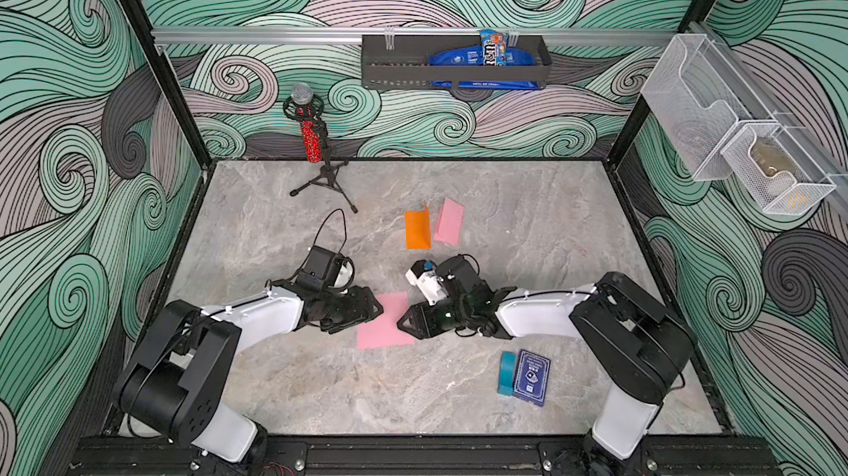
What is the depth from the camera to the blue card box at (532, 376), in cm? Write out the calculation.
Edge pixels: (528, 400), (536, 353)
Physical size: about 9.0 cm
Size in pixels = sqrt((536 - 528)^2 + (400 - 353)^2) = 48 px
Focal length: about 430 px
Depth = focal length * physical size / size in pixels = 430 * 9.0 / 48 = 80.6 cm
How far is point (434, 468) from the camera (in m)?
0.757
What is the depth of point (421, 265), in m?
0.866
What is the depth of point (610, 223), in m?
1.092
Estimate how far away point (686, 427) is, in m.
0.789
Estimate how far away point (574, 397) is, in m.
0.825
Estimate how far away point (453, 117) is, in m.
1.181
